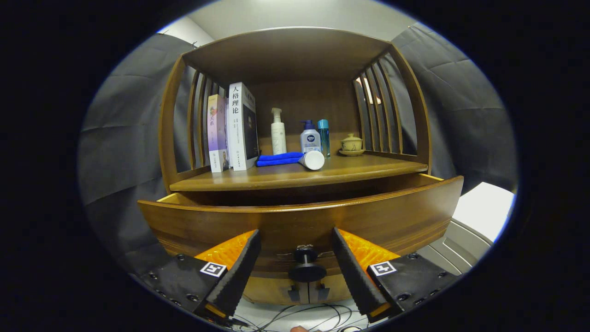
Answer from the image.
From the viewpoint, the spot at pixel (215, 146) is farther than the spot at pixel (371, 173) by approximately 120 millimeters.
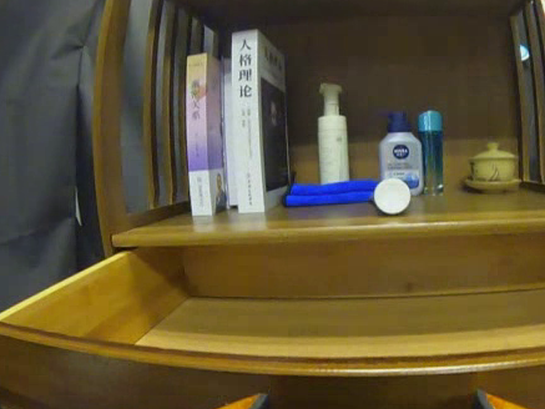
From the viewpoint, the spot at pixel (427, 71) is farther than the spot at pixel (129, 233) by approximately 211 millimeters.
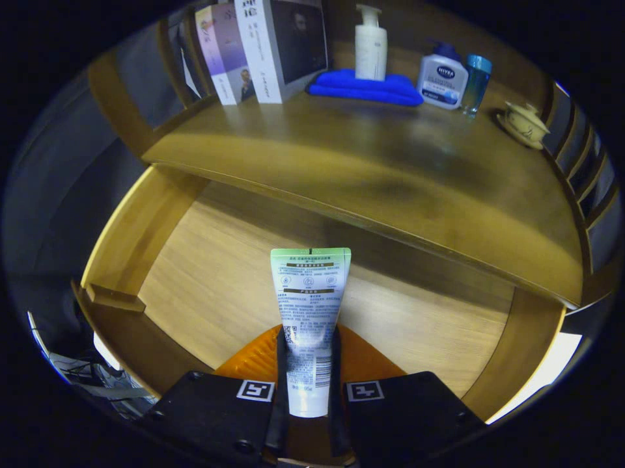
From the viewpoint, the spot at pixel (238, 266) is farther than the spot at pixel (272, 157) by approximately 83 millimeters.
